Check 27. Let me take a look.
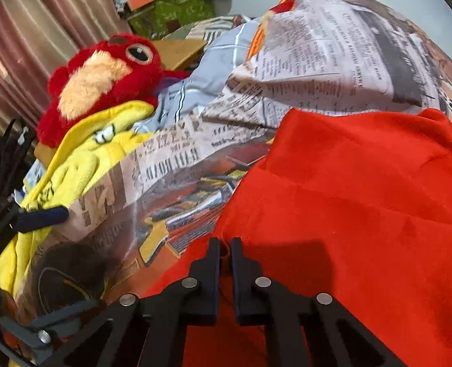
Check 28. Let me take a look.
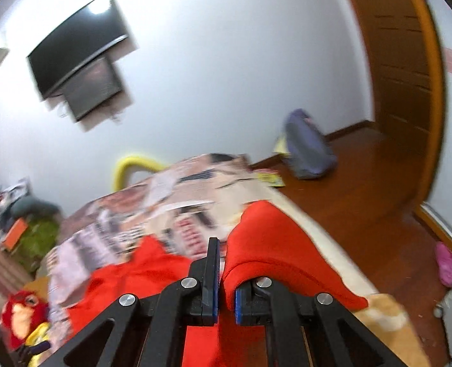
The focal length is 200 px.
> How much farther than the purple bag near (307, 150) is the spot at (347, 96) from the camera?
0.186 m
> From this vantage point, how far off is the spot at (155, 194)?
0.625 m
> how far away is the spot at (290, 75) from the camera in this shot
1.217 m
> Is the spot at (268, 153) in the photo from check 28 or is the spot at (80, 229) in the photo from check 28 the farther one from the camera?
The spot at (268, 153) in the photo from check 28
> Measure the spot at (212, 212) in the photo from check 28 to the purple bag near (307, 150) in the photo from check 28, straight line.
0.958 m
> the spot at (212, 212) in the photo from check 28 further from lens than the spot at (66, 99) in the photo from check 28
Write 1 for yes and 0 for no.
0
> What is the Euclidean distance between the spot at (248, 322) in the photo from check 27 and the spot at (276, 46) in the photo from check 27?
0.262 m
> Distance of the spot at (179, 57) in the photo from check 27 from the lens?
0.407 m
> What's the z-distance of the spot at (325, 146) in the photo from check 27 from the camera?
0.146 m
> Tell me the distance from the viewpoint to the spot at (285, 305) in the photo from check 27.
0.059 m
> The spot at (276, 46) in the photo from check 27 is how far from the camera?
0.190 m
